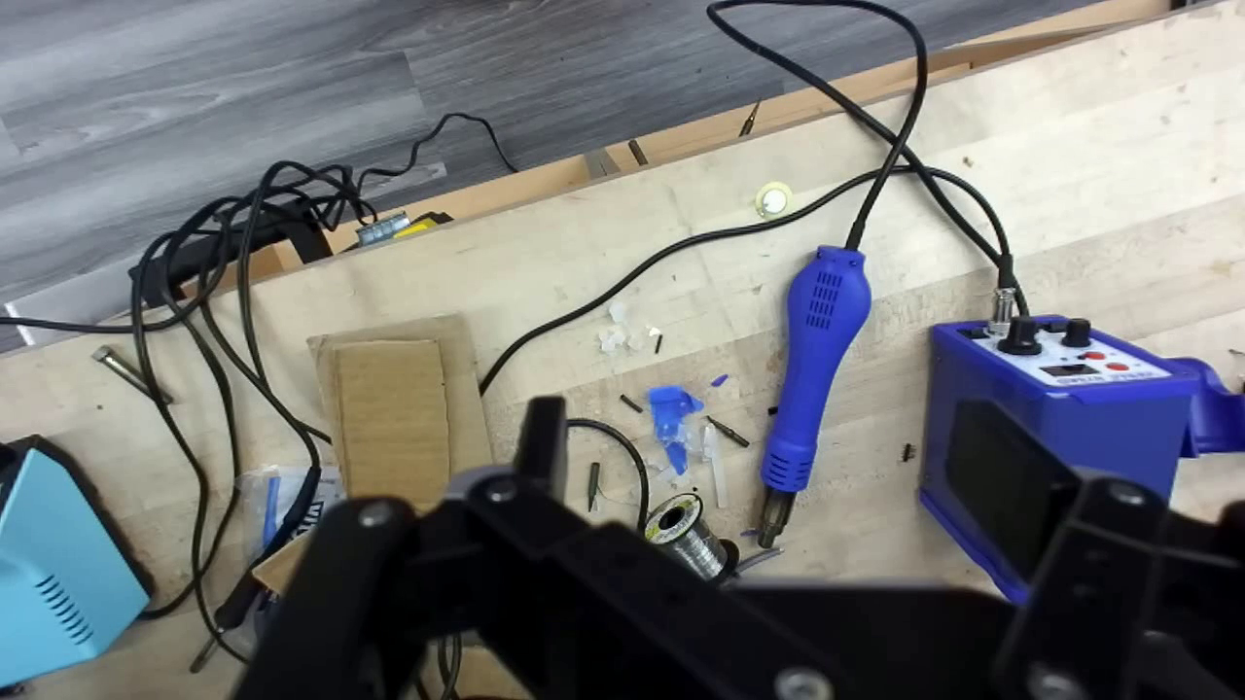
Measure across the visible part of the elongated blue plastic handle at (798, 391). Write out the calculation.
Physical span: about 18.2 cm
Edge pixels: (767, 484), (846, 249)
Span in pixels = sqrt((846 - 767)^2 + (484 - 249)^2) = 248 px
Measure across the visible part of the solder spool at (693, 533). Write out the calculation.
Physical span: about 7.5 cm
Edge pixels: (657, 506), (736, 565)
Span in pixels = sqrt((736 - 657)^2 + (565 - 506)^2) = 99 px
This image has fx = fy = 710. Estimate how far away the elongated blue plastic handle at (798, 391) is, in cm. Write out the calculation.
Distance = focal length * physical span / span in pixels = 710 * 18.2 / 248 = 52.1 cm
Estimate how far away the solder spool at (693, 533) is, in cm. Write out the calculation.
Distance = focal length * physical span / span in pixels = 710 * 7.5 / 99 = 53.8 cm
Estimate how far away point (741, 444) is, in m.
0.557
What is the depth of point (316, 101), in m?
1.315
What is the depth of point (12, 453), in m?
0.478
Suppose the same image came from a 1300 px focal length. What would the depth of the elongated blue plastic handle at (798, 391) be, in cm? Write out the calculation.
Distance = focal length * physical span / span in pixels = 1300 * 18.2 / 248 = 95.4 cm
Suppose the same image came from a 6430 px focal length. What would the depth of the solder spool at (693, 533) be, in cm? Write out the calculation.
Distance = focal length * physical span / span in pixels = 6430 * 7.5 / 99 = 487.1 cm
